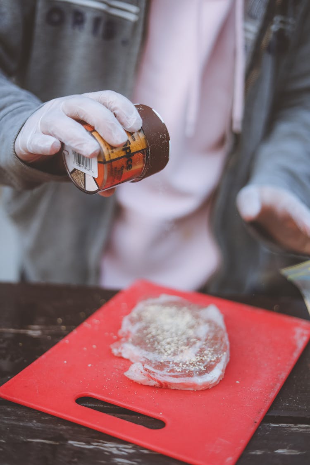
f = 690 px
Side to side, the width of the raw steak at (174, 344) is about 12.7 cm.
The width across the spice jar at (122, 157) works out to 7.6 cm.
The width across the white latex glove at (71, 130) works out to 10.7 cm.
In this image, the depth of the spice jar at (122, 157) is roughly 68.1 cm.
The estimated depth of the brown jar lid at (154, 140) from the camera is 71.2 cm.
